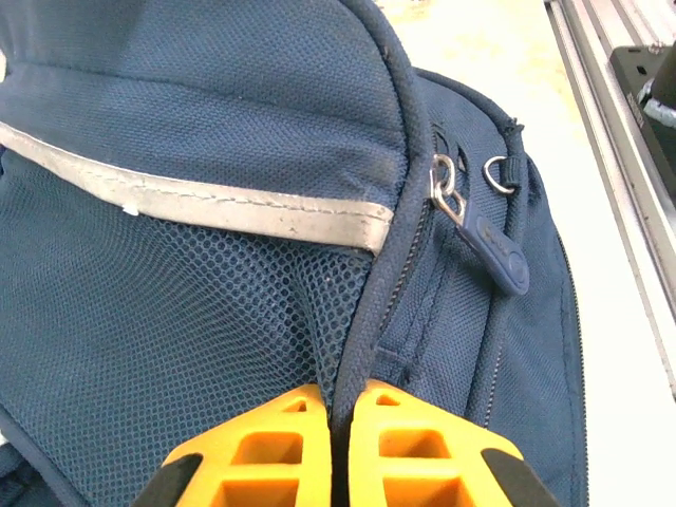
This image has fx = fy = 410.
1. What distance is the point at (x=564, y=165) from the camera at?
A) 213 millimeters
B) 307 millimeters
B
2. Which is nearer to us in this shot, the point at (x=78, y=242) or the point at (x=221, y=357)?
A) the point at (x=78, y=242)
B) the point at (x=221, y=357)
B
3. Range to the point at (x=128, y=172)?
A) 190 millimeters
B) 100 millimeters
B
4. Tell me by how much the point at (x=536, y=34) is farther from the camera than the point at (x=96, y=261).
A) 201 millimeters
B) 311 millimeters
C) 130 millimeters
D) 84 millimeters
B
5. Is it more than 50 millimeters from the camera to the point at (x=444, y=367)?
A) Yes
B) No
A
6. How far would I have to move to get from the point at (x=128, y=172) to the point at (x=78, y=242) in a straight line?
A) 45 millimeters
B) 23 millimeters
A
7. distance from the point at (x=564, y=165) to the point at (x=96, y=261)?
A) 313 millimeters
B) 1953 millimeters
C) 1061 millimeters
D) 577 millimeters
A
